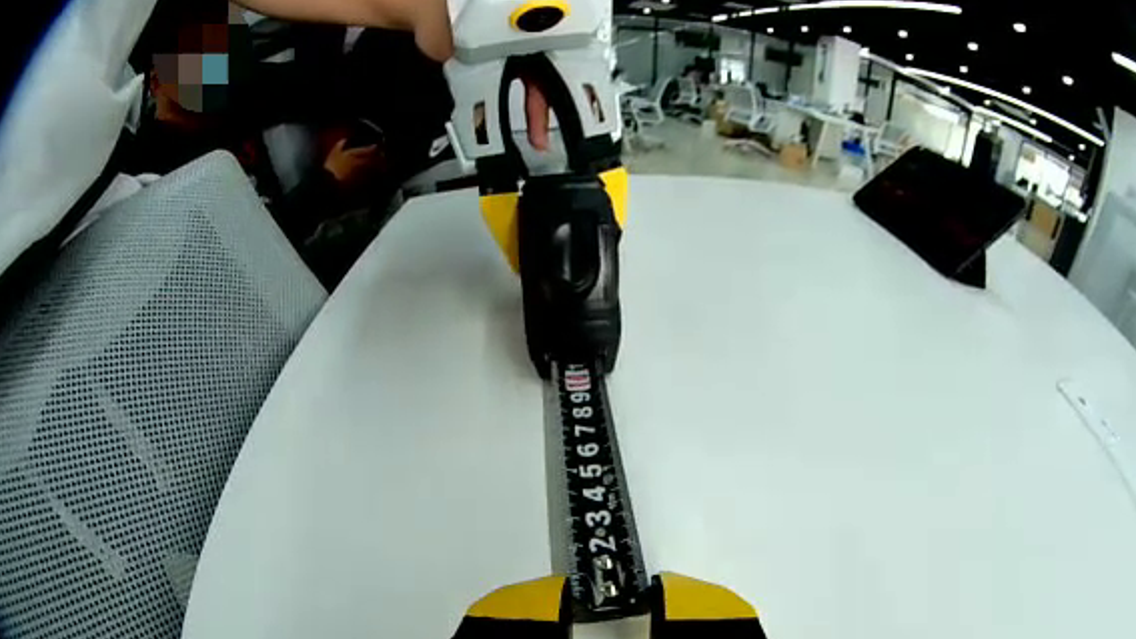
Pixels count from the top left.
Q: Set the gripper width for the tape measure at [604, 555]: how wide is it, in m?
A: Roughly 0.021 m.
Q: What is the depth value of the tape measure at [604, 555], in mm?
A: 116 mm from the camera.
